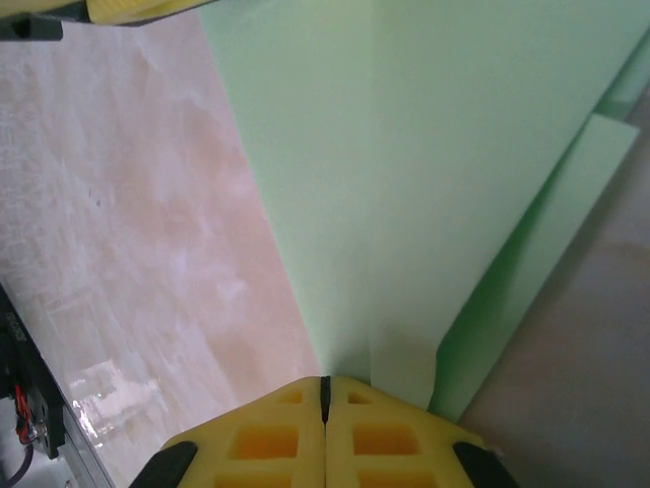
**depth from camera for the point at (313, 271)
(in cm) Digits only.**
9.4

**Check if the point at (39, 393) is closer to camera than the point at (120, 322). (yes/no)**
no

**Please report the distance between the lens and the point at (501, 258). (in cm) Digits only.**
6.5

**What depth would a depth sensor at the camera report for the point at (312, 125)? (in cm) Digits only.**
8.6

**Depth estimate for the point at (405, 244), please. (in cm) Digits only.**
7.6

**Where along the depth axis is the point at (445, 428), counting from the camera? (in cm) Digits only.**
6.8

